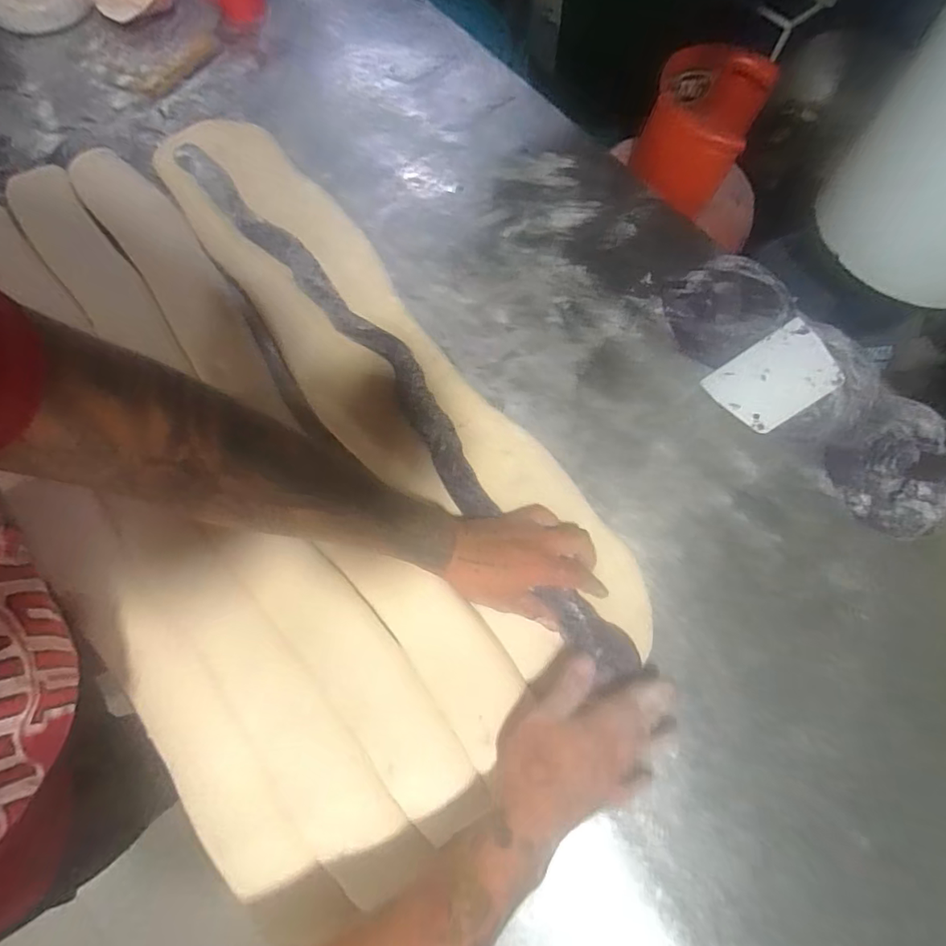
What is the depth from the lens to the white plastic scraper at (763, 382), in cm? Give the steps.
Opposite edges: (726, 411), (826, 346)
Actual size across the line of sight ≈ 13.7 cm
Apparent size = √((826 - 726)² + (411 - 346)²) = 119 px
Focal length ≈ 530 px
Distance = focal length · actual size / apparent size = 530 · 13.7 / 119 = 61.0 cm
